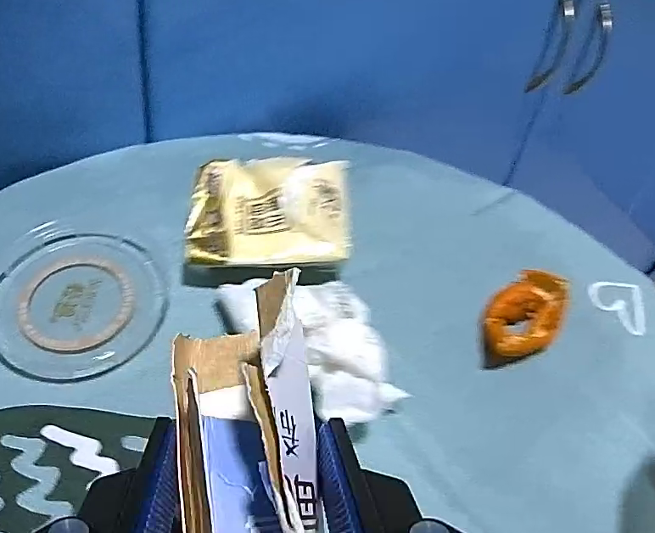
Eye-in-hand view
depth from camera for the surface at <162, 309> approx. 224 mm
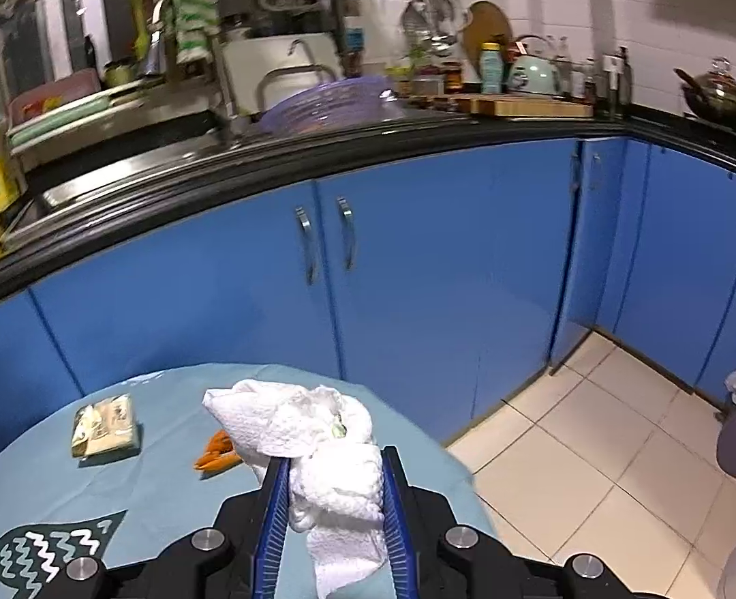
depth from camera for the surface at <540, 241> approx. 927 mm
